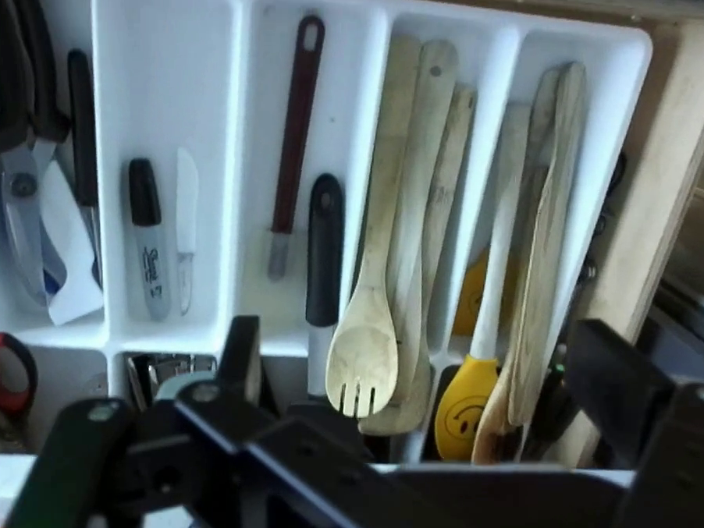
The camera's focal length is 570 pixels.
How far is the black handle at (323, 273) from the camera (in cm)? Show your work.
True size ≈ 12.6 cm
Opposite edges: (322, 327), (327, 174)
Size in the image = √((327 - 322)² + (327 - 174)²) = 153 px
Distance from the camera = focal length · true size / size in the image = 570 · 12.6 / 153 = 46.9 cm
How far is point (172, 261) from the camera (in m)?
0.482
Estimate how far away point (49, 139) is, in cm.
41.7
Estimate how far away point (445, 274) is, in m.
0.475
